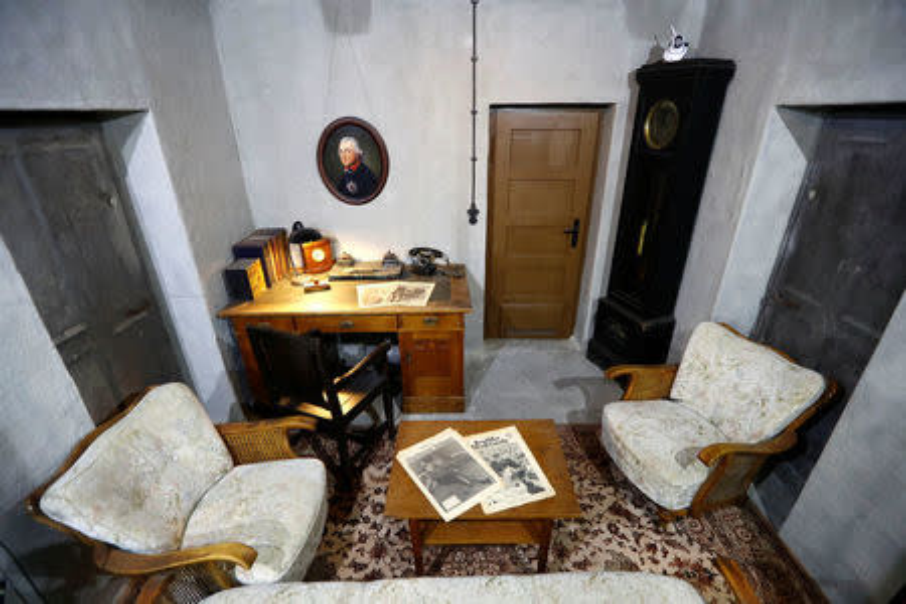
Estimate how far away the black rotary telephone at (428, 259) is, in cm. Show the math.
Edge pixels: (409, 261), (449, 261)
True size parallel to the image plane ≈ 29.8 cm
Size in pixels = 449 - 409 = 40 px
Focal length ≈ 390 px
Depth = focal length × true size / size in pixels = 390 × 29.8 / 40 = 290.6 cm
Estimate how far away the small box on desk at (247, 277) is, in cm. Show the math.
Edge pixels: (223, 280), (266, 280)
True size parallel to the image plane ≈ 27.1 cm
Size in pixels = 266 - 223 = 43 px
Depth = focal length × true size / size in pixels = 390 × 27.1 / 43 = 245.8 cm
